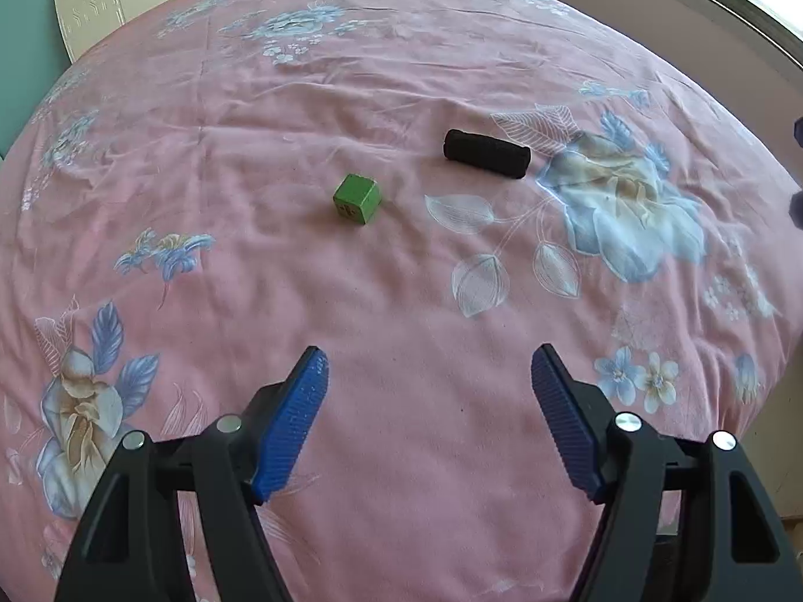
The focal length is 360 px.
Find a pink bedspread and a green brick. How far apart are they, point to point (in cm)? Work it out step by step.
Pink bedspread: at (160, 251), depth ≈ 28.0 cm
Green brick: at (358, 194), depth ≈ 29.8 cm
Gap across the image ≈ 21.3 cm
Depth gap = 29.8 - 28.0 = 1.8 cm
Distance = √(gap across the image² + depth gap²) = √(21.3² + 1.8²) = 21.4 cm
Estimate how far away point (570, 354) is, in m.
0.24
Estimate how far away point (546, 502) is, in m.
0.19
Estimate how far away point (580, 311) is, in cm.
26.3
